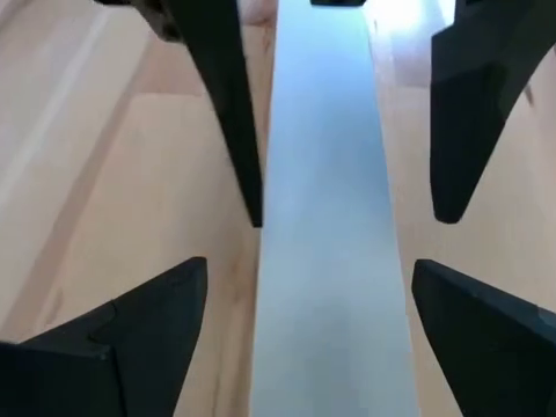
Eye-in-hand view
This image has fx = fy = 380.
How much approach distance remains between the fingertips and the flat white strip at (322, 220)?
(1) 0.096 m
(2) 0.045 m
2
Horizontal and vertical move so the jaws point at the flat white strip at (322, 220)? (in meters)
right 0.007 m and up 0.000 m
